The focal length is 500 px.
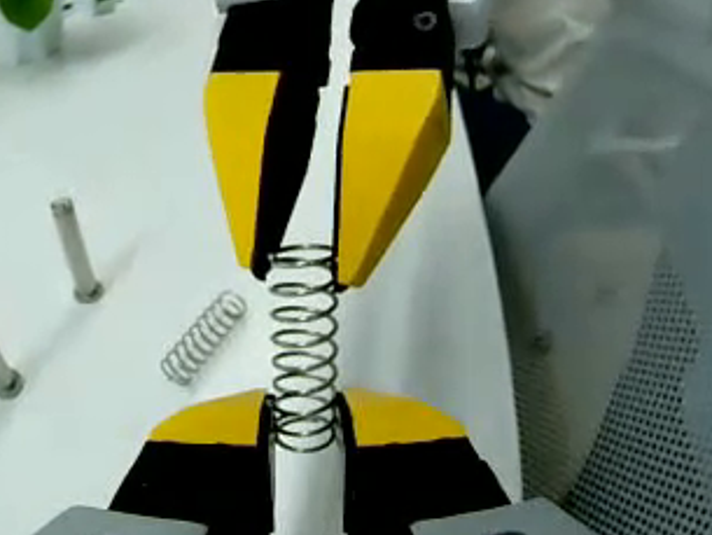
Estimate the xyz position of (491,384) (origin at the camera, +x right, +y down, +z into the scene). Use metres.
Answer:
(0.064, 0.057, 0.225)

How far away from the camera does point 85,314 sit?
0.232 metres

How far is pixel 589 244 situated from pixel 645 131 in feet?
0.228

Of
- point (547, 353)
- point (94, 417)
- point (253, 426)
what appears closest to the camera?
point (253, 426)

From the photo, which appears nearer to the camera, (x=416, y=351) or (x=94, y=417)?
(x=94, y=417)

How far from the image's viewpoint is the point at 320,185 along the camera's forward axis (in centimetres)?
34.6

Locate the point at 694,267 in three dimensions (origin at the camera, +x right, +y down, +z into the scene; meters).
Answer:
(0.159, 0.010, 0.195)

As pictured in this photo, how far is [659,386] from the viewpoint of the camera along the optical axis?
18.8 cm

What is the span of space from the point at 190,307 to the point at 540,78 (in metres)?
0.844

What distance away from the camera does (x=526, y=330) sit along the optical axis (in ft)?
0.875

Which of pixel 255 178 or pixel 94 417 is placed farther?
pixel 94 417

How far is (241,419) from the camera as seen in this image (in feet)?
0.316

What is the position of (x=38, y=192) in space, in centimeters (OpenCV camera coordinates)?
(-23.1, -4.5, 30.7)

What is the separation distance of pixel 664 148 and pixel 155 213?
1.014 feet

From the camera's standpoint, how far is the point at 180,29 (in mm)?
667

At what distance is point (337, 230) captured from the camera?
0.107 meters

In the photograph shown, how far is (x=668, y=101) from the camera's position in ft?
0.728

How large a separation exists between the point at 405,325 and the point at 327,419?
134 millimetres

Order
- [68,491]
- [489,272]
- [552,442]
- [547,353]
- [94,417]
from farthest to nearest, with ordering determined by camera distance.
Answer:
[489,272], [547,353], [552,442], [94,417], [68,491]

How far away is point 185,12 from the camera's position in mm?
753

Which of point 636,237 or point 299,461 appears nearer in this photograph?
point 299,461

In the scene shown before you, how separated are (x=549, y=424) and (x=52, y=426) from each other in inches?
8.96

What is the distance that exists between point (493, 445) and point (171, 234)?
21.7 centimetres
